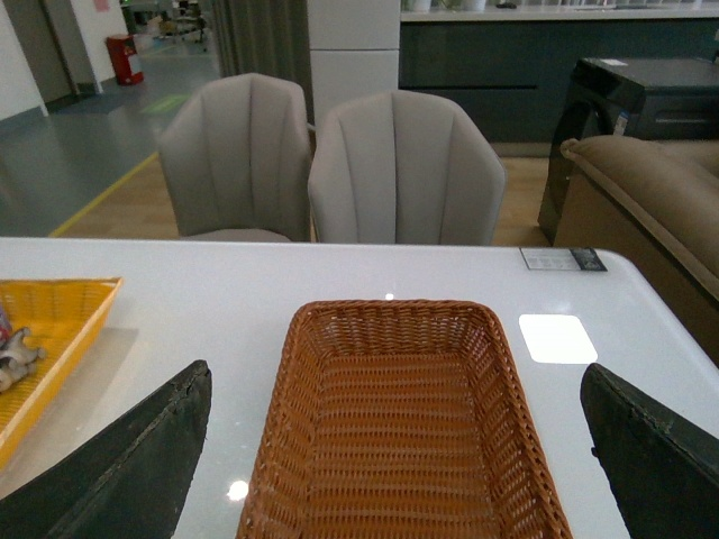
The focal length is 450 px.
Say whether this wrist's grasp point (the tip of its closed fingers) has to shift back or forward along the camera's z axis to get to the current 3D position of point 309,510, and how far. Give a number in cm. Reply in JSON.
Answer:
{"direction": "forward", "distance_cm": 29.4}

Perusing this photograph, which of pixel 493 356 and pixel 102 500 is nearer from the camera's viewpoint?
pixel 102 500

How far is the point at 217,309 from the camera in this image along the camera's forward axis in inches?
26.07

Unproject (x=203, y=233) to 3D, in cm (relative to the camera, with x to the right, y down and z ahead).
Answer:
(-50.8, -13.6, 145.7)

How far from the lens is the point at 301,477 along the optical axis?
412 millimetres

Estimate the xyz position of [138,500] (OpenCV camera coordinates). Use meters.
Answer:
(-0.036, 0.037, 0.072)

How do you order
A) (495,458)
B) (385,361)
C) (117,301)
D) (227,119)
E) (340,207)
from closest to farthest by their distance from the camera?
(495,458) → (385,361) → (117,301) → (340,207) → (227,119)

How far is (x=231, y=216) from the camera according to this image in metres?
1.455

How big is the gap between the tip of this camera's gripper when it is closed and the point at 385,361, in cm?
45.4

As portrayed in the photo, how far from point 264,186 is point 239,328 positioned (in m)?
0.847

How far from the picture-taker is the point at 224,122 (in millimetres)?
1324

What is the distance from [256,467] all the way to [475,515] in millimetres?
196

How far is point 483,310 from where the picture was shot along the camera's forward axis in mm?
526

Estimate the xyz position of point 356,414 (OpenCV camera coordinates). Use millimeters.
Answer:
(-3, 151, 480)

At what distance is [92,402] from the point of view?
51.7 cm

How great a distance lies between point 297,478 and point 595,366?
0.366m

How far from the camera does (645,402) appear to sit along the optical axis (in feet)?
0.275

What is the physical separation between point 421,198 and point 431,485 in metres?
0.836

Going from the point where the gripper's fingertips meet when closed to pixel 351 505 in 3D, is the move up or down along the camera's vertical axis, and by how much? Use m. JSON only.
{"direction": "down", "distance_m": 0.185}

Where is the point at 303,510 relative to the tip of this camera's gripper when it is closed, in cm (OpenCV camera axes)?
(-5.7, 18.6, 29.3)

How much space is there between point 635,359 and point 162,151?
126.5cm

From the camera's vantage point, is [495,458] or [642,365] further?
[642,365]

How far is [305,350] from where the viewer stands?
507 mm

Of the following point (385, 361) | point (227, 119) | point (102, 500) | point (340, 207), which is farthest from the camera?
point (227, 119)

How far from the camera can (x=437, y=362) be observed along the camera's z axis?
543 mm

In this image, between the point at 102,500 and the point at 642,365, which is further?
the point at 642,365

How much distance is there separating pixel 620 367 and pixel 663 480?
0.573 meters
